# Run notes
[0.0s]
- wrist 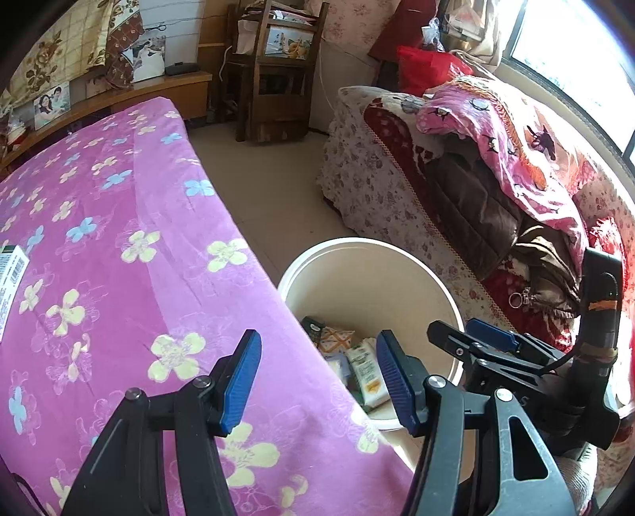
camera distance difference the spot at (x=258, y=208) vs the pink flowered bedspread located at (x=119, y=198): 69.2 centimeters
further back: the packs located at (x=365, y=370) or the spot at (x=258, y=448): the packs located at (x=365, y=370)
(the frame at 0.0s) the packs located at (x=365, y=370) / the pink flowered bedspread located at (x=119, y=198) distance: 43.9 centimeters
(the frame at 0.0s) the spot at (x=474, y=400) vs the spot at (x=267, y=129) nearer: the spot at (x=474, y=400)
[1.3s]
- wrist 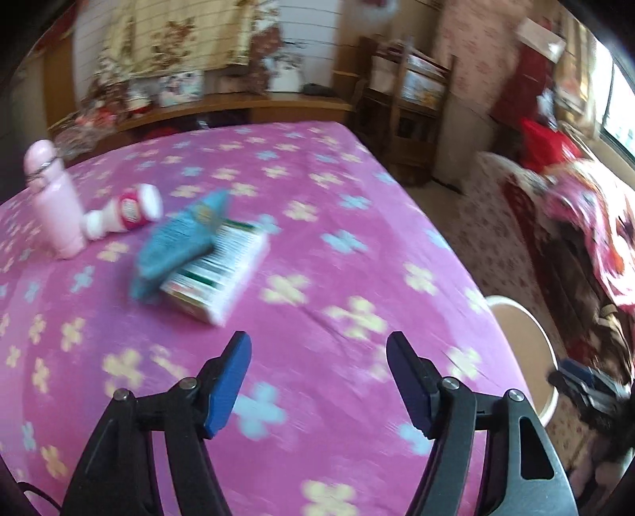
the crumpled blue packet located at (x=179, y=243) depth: 18.1 centimeters
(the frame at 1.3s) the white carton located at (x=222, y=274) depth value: 19.1 centimeters
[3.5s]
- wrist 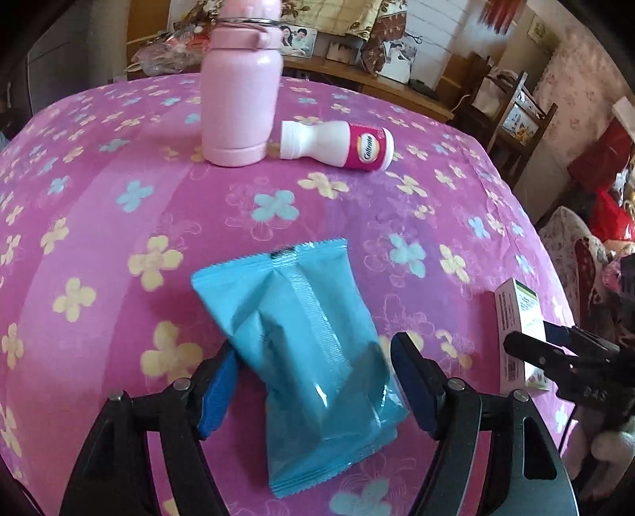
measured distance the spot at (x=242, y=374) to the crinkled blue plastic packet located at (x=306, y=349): 4.3 centimeters
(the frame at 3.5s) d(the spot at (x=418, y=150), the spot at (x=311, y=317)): 35.0 centimeters
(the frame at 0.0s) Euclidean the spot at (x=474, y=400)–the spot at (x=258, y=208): 91.5 centimeters
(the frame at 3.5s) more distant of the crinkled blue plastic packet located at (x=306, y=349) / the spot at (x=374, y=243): the spot at (x=374, y=243)
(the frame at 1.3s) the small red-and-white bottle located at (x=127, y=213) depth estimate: 22.1 centimeters
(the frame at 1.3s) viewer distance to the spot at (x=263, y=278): 22.9 centimeters
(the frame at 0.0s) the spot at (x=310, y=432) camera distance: 12.4 centimeters
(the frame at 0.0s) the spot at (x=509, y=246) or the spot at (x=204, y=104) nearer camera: the spot at (x=509, y=246)
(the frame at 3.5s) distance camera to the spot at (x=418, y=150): 33.0 centimeters
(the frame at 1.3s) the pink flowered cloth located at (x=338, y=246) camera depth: 27.0 centimeters
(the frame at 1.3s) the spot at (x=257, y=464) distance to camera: 12.5 centimeters
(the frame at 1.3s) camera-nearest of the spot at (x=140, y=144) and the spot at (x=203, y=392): the spot at (x=203, y=392)
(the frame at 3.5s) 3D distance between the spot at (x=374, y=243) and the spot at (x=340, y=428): 13.8 centimeters
